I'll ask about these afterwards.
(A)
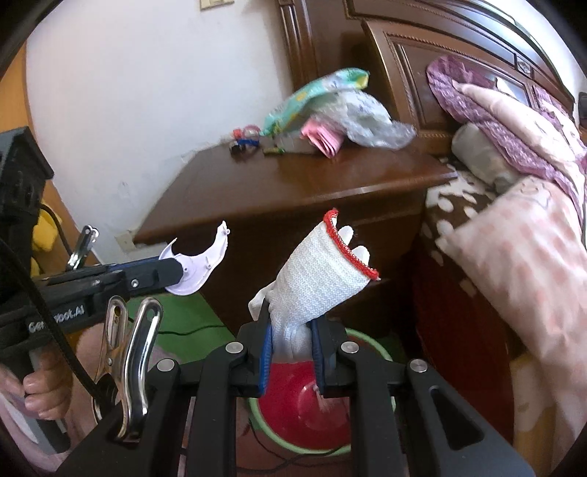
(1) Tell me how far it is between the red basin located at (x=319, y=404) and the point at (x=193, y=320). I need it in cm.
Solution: 54.6
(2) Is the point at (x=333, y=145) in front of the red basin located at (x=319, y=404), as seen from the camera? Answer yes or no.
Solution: yes
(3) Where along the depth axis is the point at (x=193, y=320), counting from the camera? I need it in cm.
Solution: 75.3
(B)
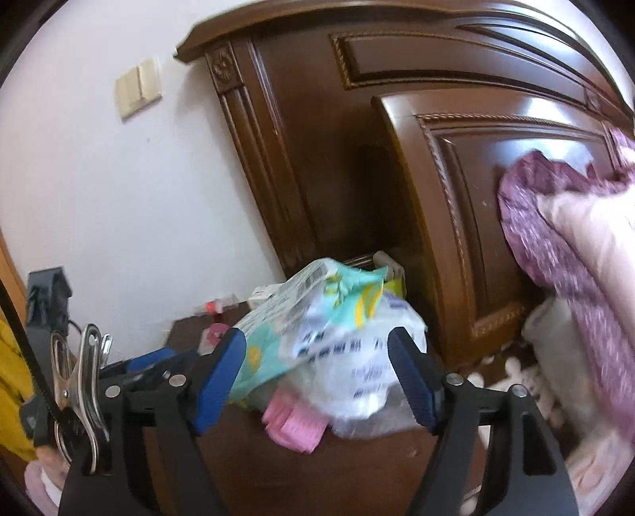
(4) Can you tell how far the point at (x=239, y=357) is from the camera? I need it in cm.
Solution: 9.8
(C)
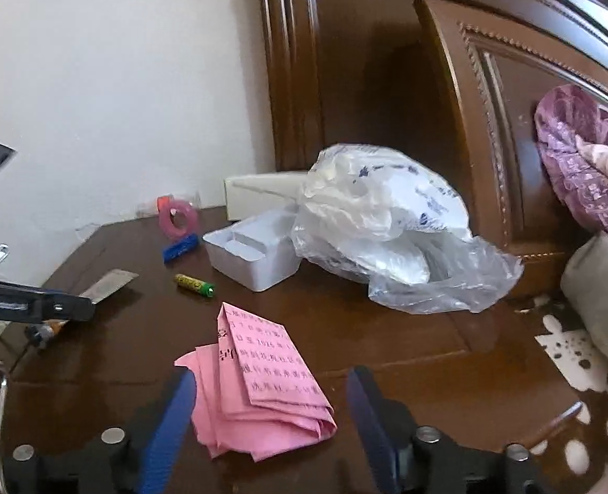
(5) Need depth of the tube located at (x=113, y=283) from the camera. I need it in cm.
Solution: 25.4
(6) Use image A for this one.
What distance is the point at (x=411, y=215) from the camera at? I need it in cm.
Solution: 31.2
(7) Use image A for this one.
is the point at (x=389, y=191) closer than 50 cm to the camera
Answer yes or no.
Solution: yes
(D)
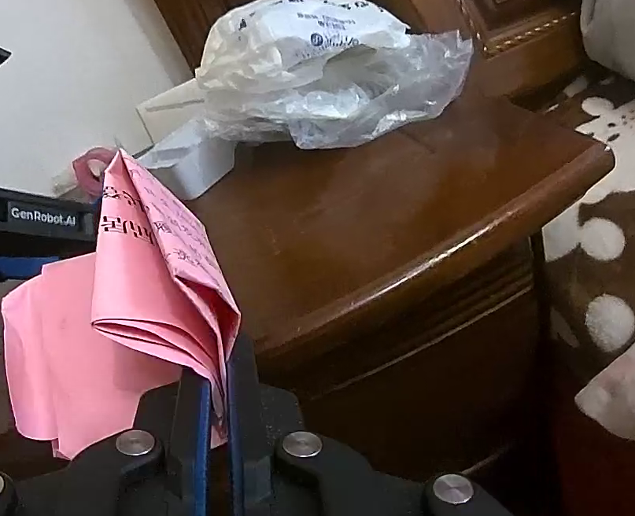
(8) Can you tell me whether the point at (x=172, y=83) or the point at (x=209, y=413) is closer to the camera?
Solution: point at (x=209, y=413)
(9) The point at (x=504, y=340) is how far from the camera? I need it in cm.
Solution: 25.8
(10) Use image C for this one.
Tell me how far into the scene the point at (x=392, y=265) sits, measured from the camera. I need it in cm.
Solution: 20.1
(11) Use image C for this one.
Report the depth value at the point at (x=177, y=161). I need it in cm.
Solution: 42.1
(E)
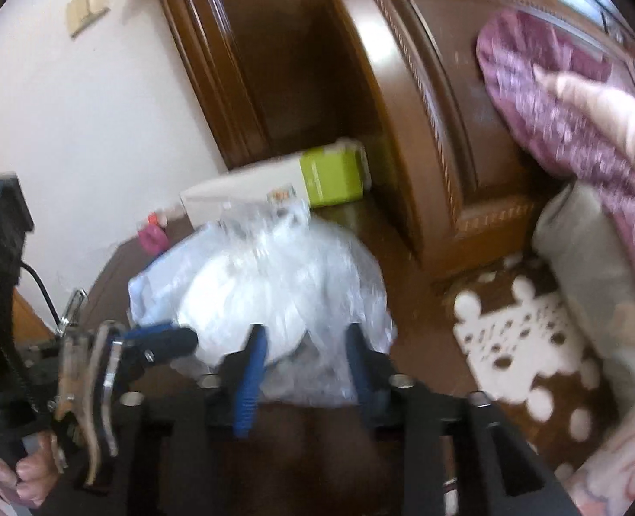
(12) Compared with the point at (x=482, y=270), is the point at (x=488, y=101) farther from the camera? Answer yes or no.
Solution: no
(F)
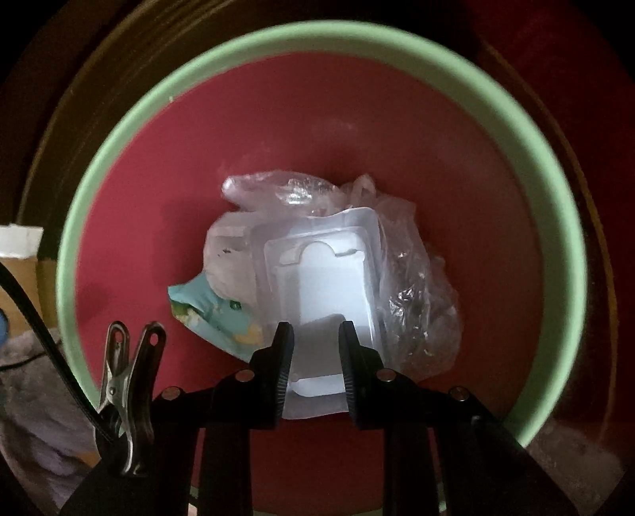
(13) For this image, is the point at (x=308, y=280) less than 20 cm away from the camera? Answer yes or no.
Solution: yes
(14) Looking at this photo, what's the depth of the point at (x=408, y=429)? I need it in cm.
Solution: 5.9
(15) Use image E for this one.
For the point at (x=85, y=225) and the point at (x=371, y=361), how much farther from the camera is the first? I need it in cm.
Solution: 29.3
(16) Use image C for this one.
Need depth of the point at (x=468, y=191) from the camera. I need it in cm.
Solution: 28.4
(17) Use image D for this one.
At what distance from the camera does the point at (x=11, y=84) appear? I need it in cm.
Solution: 44.1
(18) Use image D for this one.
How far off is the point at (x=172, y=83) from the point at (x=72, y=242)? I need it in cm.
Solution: 35.9
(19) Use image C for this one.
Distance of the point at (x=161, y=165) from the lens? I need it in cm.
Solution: 42.0
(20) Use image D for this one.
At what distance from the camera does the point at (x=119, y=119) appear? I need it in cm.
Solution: 49.6
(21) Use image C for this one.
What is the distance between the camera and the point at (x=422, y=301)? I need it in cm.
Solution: 19.8
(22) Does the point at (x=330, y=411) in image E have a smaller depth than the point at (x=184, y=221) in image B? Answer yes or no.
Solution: yes
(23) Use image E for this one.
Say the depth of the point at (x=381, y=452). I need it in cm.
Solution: 10.3
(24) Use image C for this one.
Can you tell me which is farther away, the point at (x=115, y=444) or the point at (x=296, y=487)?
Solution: point at (x=296, y=487)
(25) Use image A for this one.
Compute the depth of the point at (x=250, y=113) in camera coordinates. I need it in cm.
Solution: 50.8
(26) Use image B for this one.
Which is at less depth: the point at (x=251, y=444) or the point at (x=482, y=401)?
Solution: point at (x=482, y=401)
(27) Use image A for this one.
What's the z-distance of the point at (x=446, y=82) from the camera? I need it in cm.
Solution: 32.4
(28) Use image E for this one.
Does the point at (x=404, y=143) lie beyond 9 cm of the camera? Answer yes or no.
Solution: yes
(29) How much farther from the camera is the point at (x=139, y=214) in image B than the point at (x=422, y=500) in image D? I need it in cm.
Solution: 27.2
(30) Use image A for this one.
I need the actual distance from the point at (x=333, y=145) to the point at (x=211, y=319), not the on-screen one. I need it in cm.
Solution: 70.5
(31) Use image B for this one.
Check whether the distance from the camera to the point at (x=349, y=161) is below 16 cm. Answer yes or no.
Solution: no
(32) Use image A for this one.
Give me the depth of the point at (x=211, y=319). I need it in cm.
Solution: 74.7
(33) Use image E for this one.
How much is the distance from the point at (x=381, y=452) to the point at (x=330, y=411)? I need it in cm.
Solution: 3.6
